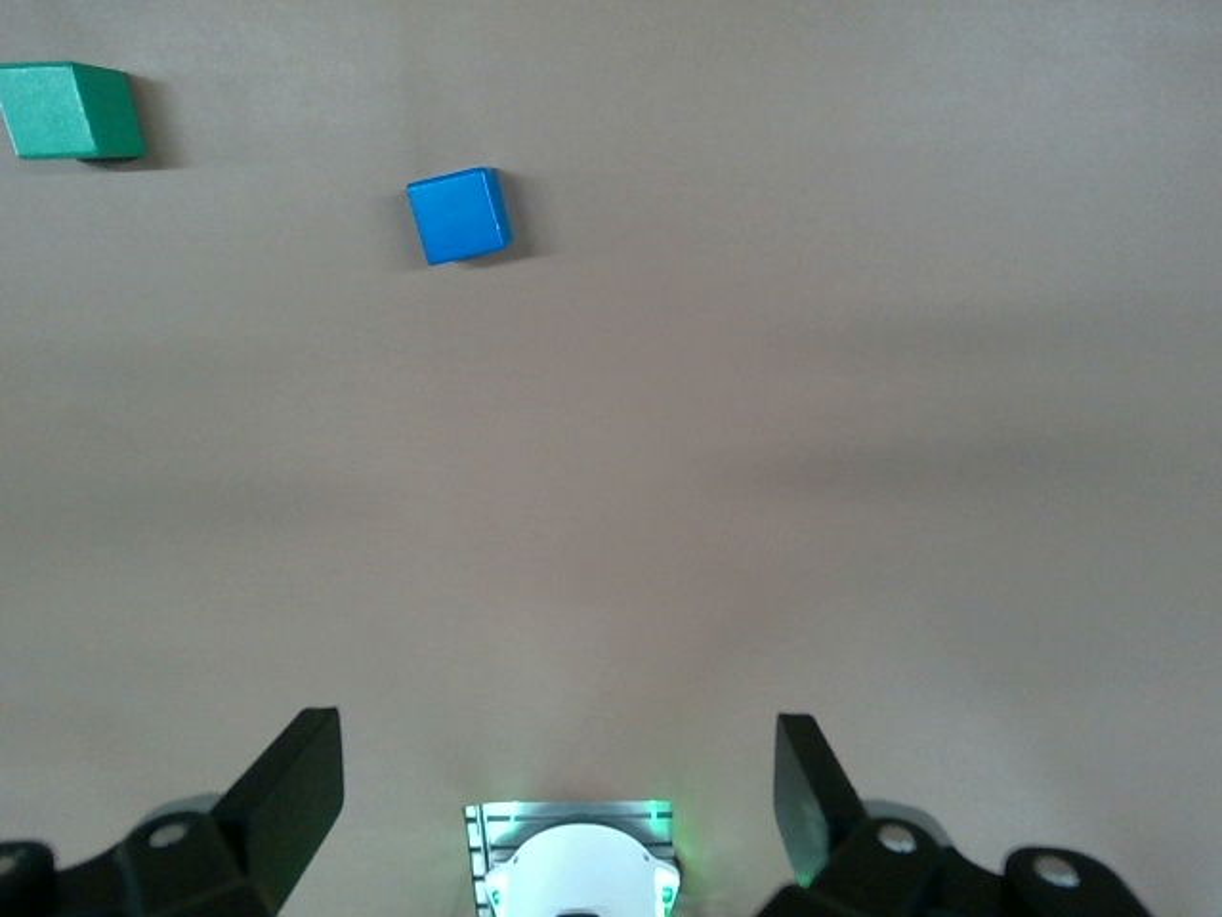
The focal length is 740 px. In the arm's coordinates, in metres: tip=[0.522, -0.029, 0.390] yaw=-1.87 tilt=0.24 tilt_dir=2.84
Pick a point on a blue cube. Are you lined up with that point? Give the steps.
Blue cube: pixel (459, 214)
Where the gripper would land: (595, 356)
Offset right in the picture ≈ -0.081 m
Offset up in the picture ≈ 0.100 m
Picture right, in the arm's axes = (cos(yaw), sin(yaw)) = (cos(-1.87), sin(-1.87)) = (-0.295, -0.956)
Picture up, in the arm's axes = (-sin(yaw), cos(yaw)) = (0.956, -0.295)
Move = offset right × picture right + offset up × picture up = -0.081 × (-0.295, -0.956) + 0.100 × (0.956, -0.295) = (0.119, 0.048) m
Goal = tip + move = (0.522, -0.029) + (0.119, 0.048) = (0.641, 0.019) m
Distance to move = √(0.119² + 0.048²) = 0.128 m
Lined up (within 0.02 m)? 0.128 ≥ 0.02, so no
